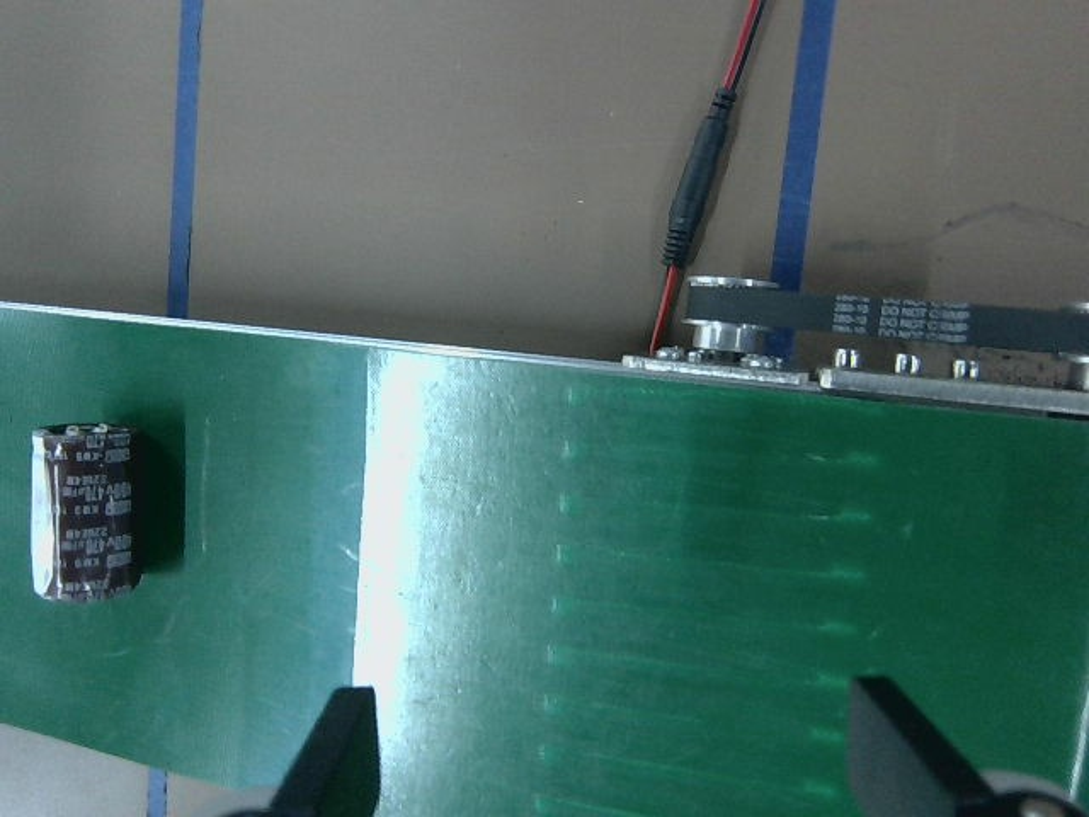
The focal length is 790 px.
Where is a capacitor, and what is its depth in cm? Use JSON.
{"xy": [85, 552], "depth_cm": 24.5}
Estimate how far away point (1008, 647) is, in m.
0.194
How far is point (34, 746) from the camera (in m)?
0.373
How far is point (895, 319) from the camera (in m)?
0.201
